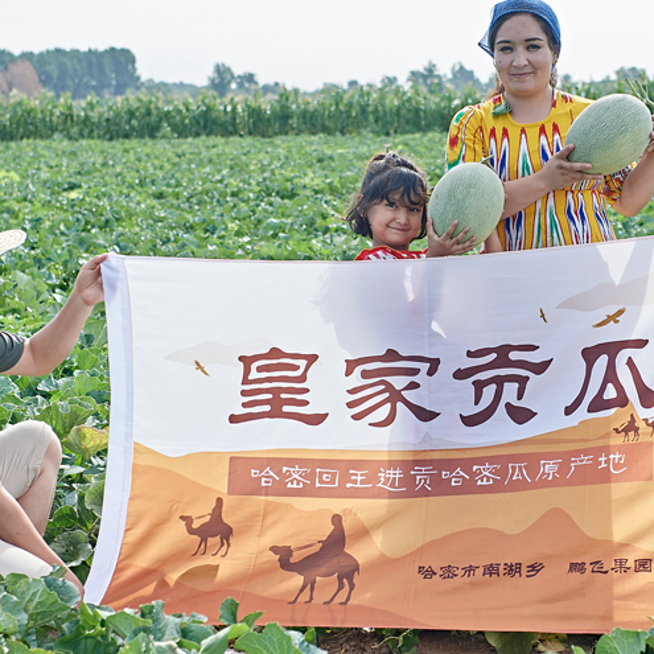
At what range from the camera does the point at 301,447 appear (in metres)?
3.01

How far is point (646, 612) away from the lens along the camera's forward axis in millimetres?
2631

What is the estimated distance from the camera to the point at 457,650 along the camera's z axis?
9.29ft

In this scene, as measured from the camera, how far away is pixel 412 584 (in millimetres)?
2776

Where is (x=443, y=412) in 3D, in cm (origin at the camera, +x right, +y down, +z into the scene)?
(36, 26, 301)

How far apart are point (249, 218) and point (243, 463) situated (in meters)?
7.14

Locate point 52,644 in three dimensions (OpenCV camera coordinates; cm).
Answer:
(-67, 77, 246)

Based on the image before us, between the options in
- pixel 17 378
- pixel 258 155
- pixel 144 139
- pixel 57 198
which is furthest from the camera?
pixel 144 139

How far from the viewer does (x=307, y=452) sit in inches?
118

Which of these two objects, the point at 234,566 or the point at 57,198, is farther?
the point at 57,198

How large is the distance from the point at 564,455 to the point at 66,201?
30.9 feet

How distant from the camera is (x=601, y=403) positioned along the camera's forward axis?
2.92 m

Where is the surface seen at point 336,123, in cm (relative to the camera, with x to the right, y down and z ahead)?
(29, -633, 3016)

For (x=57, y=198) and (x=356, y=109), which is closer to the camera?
(x=57, y=198)

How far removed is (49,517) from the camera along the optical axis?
340 centimetres

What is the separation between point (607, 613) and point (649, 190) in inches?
53.1

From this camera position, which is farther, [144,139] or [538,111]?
[144,139]

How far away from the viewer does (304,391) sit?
308cm

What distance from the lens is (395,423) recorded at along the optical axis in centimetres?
302

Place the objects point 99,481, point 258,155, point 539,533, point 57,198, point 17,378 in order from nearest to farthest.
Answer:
point 539,533 → point 99,481 → point 17,378 → point 57,198 → point 258,155

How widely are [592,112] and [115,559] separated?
6.47ft

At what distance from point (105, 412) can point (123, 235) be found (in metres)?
4.89

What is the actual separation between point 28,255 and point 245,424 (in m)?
5.34
